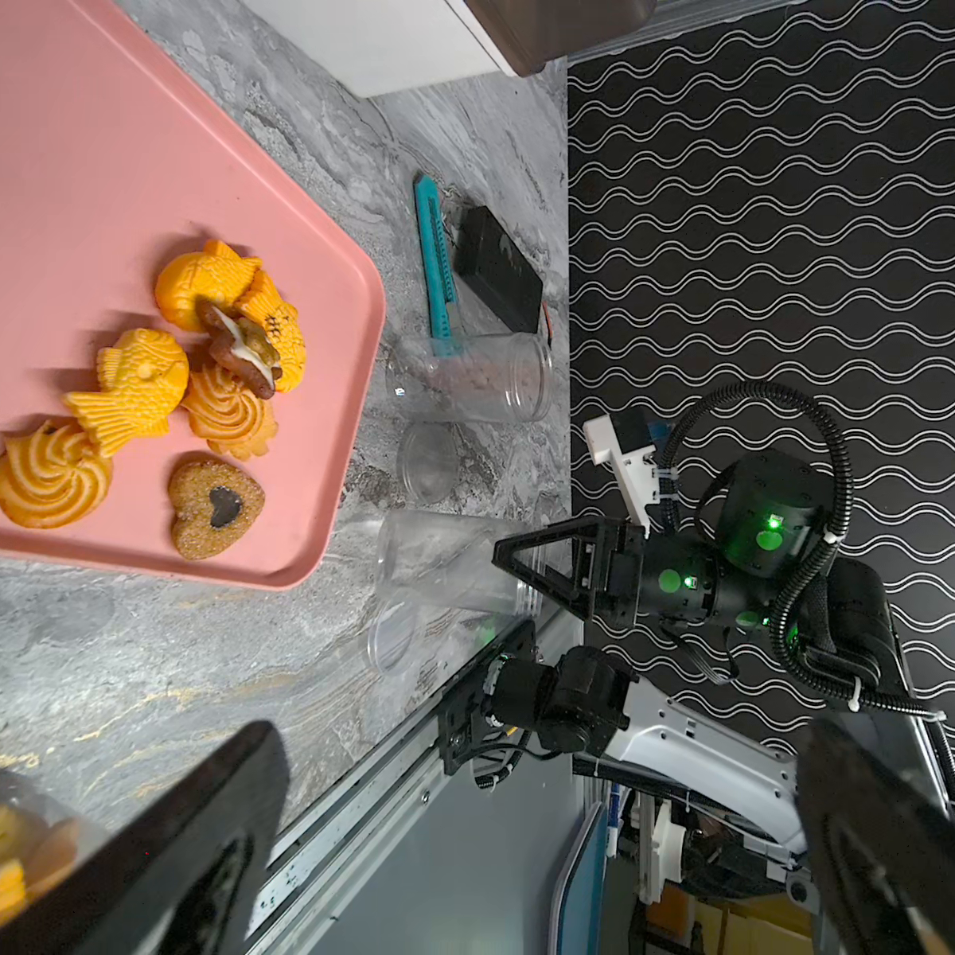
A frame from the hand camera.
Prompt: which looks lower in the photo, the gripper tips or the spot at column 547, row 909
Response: In the photo, the spot at column 547, row 909 appears lower than the gripper tips.

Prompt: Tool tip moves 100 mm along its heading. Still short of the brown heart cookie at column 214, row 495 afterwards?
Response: Yes.

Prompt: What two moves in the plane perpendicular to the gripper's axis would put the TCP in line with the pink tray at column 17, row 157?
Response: In the gripper frame, pointing the fingers straight at the pink tray at column 17, row 157 calls for a shift of 8.2 in to the left and 3.6 in up.

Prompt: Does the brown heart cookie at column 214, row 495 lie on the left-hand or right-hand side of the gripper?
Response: My answer: left.

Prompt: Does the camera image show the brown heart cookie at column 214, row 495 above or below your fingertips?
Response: In the camera image, the brown heart cookie at column 214, row 495 is above the fingertips.

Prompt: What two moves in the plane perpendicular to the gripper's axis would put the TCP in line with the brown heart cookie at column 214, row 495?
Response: The in-plane displacement from the gripper axis to the brown heart cookie at column 214, row 495 amounts to 6.9 in to the left and 2.3 in down.

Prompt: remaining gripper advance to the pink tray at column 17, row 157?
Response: The pink tray at column 17, row 157: 6.9 in.

